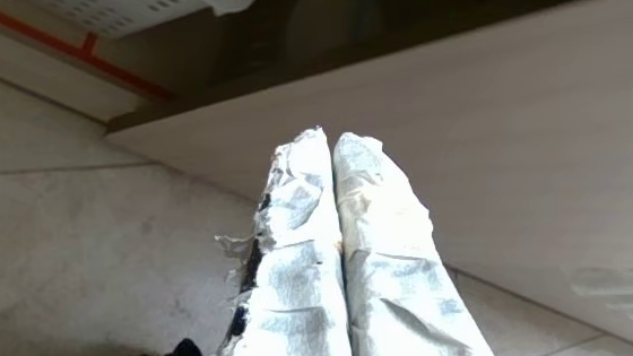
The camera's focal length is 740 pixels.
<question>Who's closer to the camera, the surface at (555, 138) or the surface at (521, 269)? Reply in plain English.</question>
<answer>When the surface at (555, 138) and the surface at (521, 269) are compared by distance to the camera, the closer is the surface at (555, 138).</answer>
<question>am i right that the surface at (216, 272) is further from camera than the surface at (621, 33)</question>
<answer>Yes</answer>
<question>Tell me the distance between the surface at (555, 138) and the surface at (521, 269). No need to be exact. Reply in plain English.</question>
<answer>The actual distance between the surface at (555, 138) and the surface at (521, 269) is close to 46 centimetres.</answer>
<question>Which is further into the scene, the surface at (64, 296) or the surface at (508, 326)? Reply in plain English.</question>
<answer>Of the surface at (64, 296) and the surface at (508, 326), the camera is farther from the surface at (508, 326).</answer>
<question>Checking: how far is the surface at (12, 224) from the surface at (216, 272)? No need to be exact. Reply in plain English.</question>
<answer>The estimated distance from the surface at (216, 272) to the surface at (12, 224) is 23 centimetres.</answer>
